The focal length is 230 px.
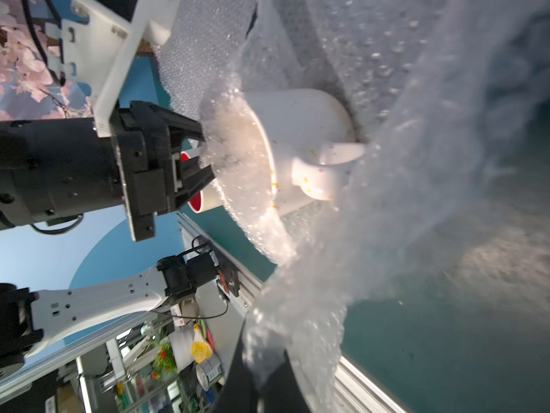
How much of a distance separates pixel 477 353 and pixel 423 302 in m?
0.038

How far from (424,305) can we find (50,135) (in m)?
0.270

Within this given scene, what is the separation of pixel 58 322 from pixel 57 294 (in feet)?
0.130

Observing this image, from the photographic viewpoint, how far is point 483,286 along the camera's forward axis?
6.23 inches

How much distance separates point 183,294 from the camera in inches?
17.94

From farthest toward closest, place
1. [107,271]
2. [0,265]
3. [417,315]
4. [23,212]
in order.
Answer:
[107,271]
[0,265]
[417,315]
[23,212]

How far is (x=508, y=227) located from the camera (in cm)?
14.2

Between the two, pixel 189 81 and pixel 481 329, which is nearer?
pixel 481 329

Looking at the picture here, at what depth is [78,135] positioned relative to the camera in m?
0.123

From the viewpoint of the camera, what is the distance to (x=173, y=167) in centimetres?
13.4

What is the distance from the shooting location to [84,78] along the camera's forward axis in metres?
0.117

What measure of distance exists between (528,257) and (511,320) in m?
0.039

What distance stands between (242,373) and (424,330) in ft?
0.602

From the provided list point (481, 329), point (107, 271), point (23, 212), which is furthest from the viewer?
point (107, 271)

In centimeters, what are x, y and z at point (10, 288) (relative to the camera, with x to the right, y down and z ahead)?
(-35.8, 10.4, 28.3)

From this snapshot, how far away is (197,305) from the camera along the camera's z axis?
2.654 ft

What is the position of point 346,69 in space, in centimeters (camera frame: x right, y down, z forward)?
(5.2, -9.4, 17.4)

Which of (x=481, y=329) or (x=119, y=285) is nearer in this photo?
(x=481, y=329)

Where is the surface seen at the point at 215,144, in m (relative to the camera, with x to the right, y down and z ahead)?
(-0.043, -0.042, 0.163)

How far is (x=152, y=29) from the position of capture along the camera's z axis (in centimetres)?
12.2

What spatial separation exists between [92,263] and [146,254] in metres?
0.152

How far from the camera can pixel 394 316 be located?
0.214 m
